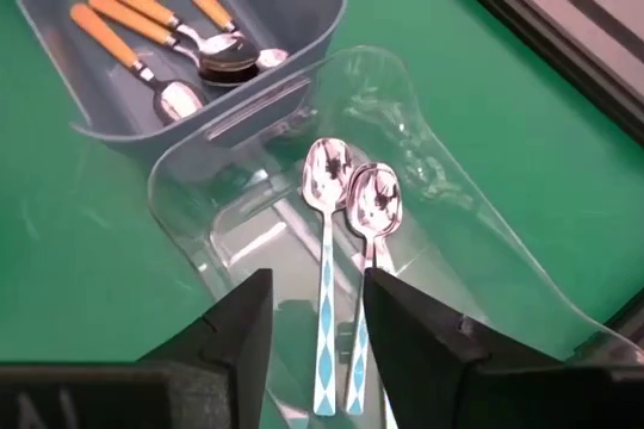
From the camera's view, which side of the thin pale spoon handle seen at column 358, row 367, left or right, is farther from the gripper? Right.
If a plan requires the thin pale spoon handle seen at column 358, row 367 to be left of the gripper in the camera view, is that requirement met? No.
